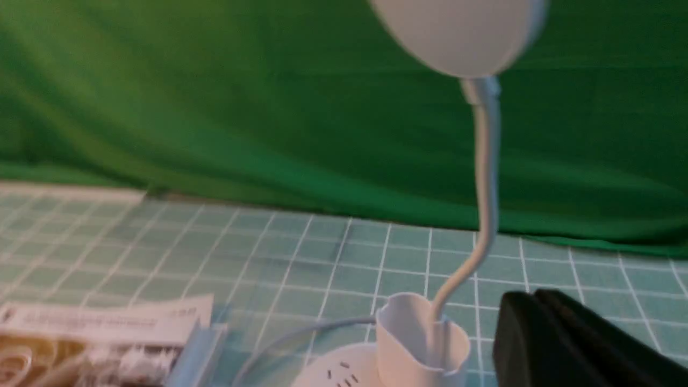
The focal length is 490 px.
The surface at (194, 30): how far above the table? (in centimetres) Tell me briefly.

Its height is 20.5 centimetres.

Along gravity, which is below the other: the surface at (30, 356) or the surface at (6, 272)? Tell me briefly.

The surface at (6, 272) is lower.

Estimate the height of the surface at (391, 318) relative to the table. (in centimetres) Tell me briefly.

It's 8.1 centimetres up.

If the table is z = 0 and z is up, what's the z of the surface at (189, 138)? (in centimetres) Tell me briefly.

It's 7.9 centimetres up.

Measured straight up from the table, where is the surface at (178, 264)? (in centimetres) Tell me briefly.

It's 0.0 centimetres up.

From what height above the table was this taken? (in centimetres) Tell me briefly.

It's 33.7 centimetres up.

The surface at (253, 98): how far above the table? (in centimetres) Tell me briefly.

Its height is 13.3 centimetres.

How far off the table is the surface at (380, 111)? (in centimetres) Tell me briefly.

It's 12.6 centimetres up.

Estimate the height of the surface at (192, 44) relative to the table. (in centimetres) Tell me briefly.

Its height is 19.1 centimetres.

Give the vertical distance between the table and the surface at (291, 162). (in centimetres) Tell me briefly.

Its height is 5.6 centimetres.

